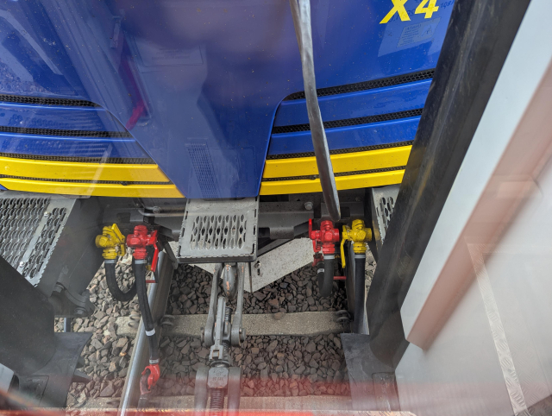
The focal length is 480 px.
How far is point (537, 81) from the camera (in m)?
1.109
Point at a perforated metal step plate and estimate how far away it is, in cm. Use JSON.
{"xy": [219, 231], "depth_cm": 214.5}
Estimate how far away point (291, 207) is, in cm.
245.8
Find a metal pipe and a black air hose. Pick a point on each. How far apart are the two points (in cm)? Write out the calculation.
Metal pipe: at (160, 213), depth ≈ 241.6 cm
Black air hose: at (146, 310), depth ≈ 260.1 cm
Difference across the image ≈ 54.1 cm
Depth difference = 260.1 − 241.6 = 18.5 cm
Straight-line distance = √(difference across the image² + depth difference²) = √(54.1² + 18.5²) = 57.2 cm
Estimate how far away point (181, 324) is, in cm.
290.7
